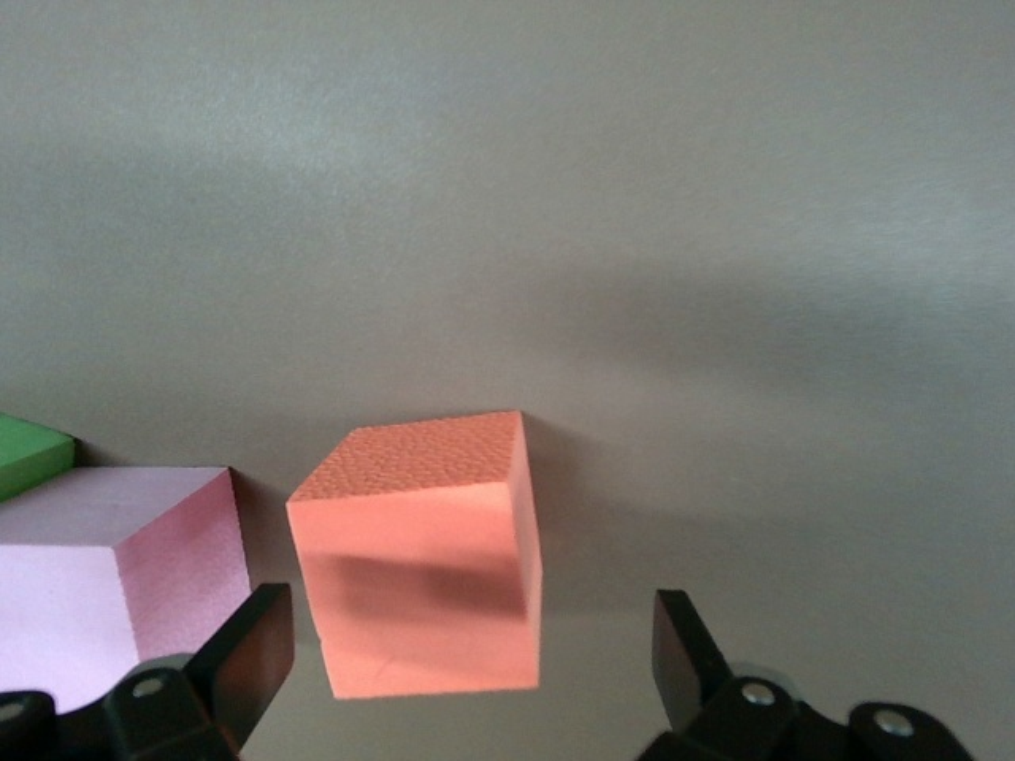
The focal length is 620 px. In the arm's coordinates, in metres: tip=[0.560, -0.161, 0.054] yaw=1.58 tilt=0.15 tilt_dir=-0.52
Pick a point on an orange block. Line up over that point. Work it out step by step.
Orange block: pixel (421, 555)
Where the gripper would land: (473, 619)
Offset right in the image ~ -0.013 m
Offset up in the image ~ 0.020 m
Image right, in the arm's axes = (cos(yaw), sin(yaw)) = (cos(1.58), sin(1.58)) = (-0.009, 1.000)
Image up, in the arm's axes = (-sin(yaw), cos(yaw)) = (-1.000, -0.009)
Move = offset right * image right + offset up * image up = -0.013 * (-0.009, 1.000) + 0.020 * (-1.000, -0.009) = (-0.020, -0.013) m
Target = tip + move = (0.560, -0.161) + (-0.020, -0.013) = (0.540, -0.174) m
Distance to move = sqrt((-0.020)**2 + (-0.013)**2) = 0.024 m
Lined up before the move (within 0.02 m)? 0.024 >= 0.02, so no
